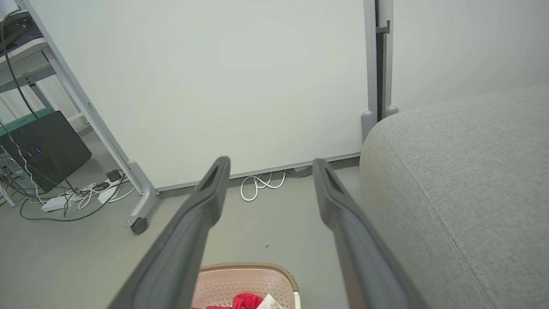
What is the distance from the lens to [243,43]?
61.8 centimetres

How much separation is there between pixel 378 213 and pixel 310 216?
349mm

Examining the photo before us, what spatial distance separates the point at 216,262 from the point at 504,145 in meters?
0.702

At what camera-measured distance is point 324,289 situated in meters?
0.503

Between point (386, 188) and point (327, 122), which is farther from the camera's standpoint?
point (327, 122)

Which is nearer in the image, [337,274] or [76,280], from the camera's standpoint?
[337,274]

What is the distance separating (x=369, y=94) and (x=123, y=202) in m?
1.241

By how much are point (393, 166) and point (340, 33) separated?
17.37 inches

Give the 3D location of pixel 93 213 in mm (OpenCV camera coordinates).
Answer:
(-931, 315, 1059)

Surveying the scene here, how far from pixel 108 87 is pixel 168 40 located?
0.954 ft

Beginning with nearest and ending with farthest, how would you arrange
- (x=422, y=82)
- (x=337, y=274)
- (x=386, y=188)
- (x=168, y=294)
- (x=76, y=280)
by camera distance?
(x=168, y=294), (x=386, y=188), (x=337, y=274), (x=422, y=82), (x=76, y=280)

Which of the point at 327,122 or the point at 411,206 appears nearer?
the point at 411,206

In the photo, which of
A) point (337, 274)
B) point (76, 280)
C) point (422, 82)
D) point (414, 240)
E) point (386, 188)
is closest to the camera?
point (414, 240)

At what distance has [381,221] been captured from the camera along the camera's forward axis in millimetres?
360

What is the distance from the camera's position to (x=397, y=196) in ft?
1.009

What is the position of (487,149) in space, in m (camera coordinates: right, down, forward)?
(0.284, -0.003, 0.263)

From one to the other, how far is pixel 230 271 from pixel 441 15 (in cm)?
84.4

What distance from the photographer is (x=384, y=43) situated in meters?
0.600

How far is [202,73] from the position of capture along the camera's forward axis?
0.672 meters

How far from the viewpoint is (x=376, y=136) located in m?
0.434

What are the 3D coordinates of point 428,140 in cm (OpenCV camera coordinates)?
(24.7, -2.0, 32.6)

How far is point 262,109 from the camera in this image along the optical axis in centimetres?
72.6

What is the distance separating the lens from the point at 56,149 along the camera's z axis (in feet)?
5.156
